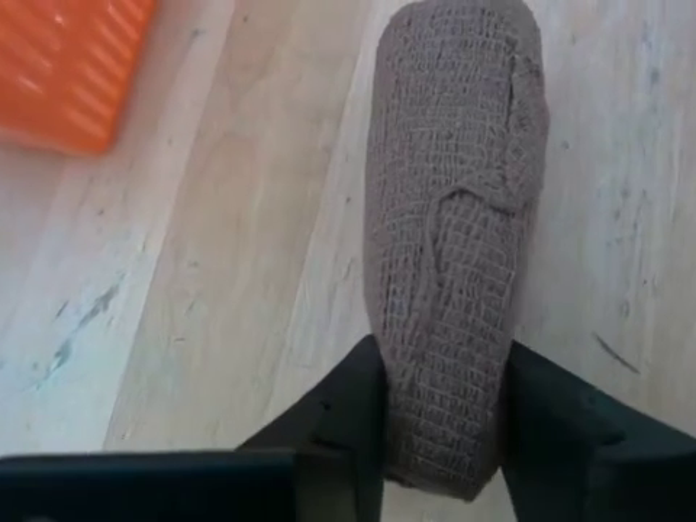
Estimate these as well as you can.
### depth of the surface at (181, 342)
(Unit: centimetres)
14.5cm

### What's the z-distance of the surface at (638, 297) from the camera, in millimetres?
113mm

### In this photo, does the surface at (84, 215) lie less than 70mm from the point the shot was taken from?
No

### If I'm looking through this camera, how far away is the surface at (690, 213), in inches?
4.5in

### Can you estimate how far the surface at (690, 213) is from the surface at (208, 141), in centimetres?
14.3cm

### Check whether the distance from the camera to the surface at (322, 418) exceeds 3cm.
Yes

